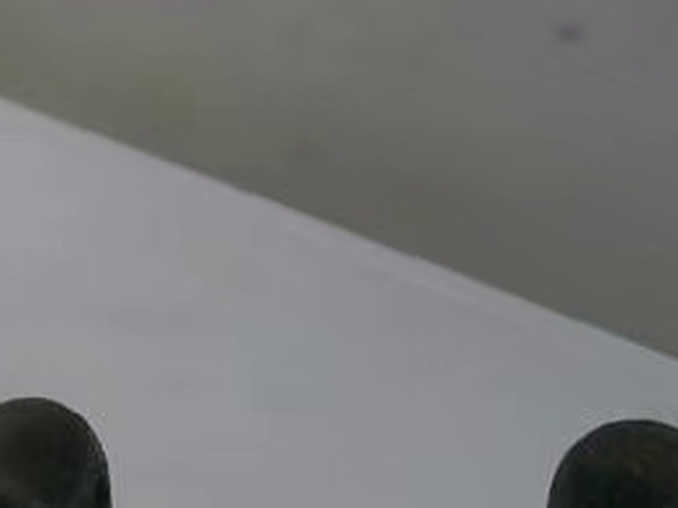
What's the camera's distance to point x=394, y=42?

About 78.5 centimeters

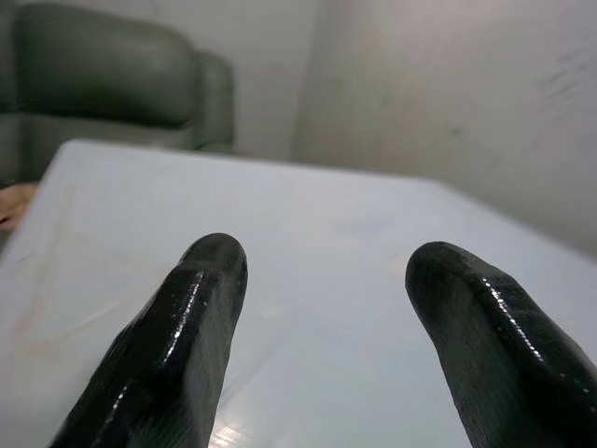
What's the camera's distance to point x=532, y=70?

About 85.8 centimeters

